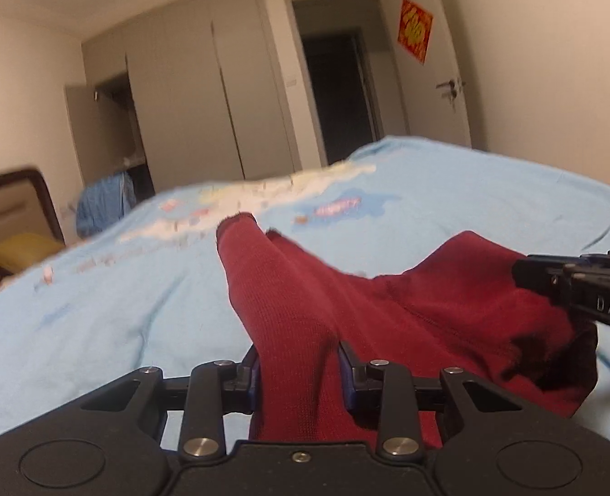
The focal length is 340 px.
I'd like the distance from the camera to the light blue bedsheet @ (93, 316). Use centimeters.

I'd estimate 48.6 cm.

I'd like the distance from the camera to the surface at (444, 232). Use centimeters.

I'd estimate 51.9 cm.

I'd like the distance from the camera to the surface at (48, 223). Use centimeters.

I'd estimate 168.1 cm.

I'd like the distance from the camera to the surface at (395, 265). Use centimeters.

I'd estimate 45.7 cm.

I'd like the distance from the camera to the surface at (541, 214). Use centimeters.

I'd estimate 48.8 cm.

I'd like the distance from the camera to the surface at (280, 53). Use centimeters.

I'd estimate 255.7 cm.

